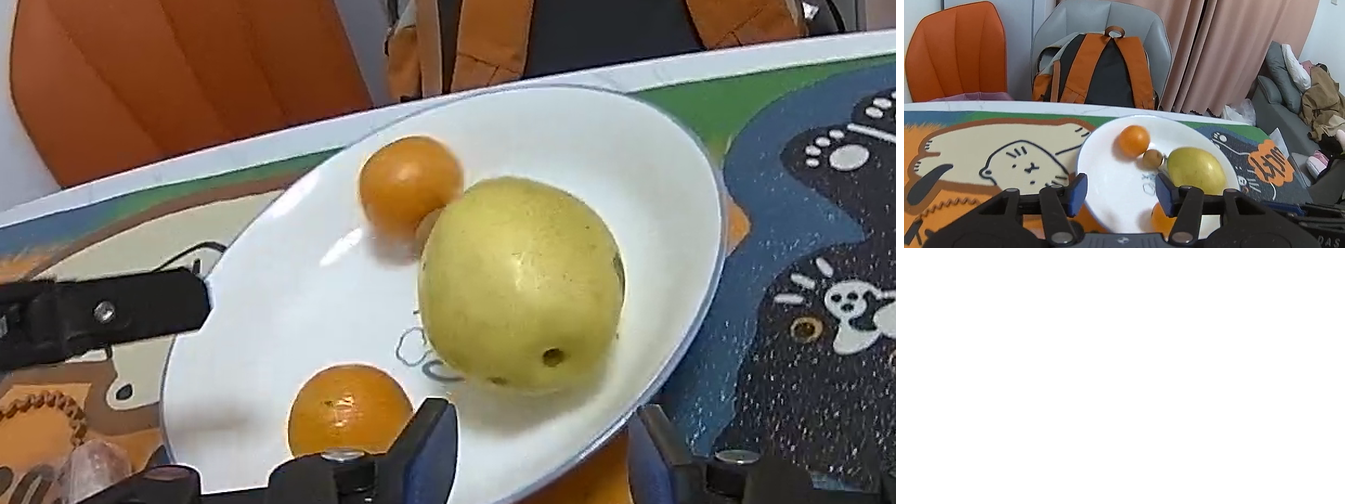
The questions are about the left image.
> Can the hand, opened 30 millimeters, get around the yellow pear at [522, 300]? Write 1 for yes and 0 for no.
0
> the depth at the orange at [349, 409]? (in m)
0.223
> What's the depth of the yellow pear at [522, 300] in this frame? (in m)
0.220
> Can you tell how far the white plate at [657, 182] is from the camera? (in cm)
27.6
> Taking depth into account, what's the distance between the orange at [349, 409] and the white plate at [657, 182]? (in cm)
12.8
